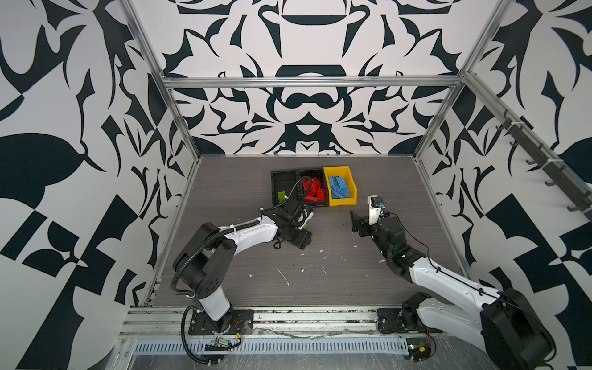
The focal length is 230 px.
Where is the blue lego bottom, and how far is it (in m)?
(340, 190), 1.047 m
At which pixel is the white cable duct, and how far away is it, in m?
(357, 346), 0.717 m
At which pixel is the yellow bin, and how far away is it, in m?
(343, 189), 1.060 m
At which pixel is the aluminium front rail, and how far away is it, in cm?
(138, 323), 76.5 cm
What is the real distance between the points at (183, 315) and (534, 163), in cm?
108.9
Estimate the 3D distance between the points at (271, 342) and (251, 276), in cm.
21.7
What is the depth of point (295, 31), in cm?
82.8
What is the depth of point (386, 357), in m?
0.699
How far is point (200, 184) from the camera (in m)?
1.199
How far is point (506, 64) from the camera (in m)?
0.763
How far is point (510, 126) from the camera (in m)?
0.709
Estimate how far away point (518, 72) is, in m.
0.721
